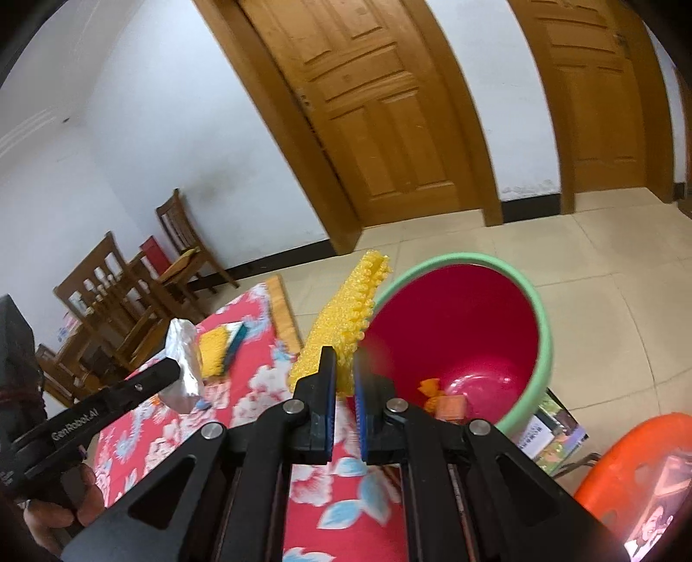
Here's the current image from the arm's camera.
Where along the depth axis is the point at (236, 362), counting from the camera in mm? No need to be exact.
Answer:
343 millimetres.
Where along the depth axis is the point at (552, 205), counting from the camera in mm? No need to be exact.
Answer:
983 millimetres.
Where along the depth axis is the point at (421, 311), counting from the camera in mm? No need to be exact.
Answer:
369 millimetres.
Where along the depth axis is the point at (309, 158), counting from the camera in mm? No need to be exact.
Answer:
1344 millimetres.
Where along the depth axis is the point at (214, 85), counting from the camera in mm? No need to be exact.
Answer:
1050 millimetres.
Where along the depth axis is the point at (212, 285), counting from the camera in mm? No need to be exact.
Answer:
2203 millimetres.
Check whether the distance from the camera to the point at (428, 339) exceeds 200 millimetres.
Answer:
Yes.
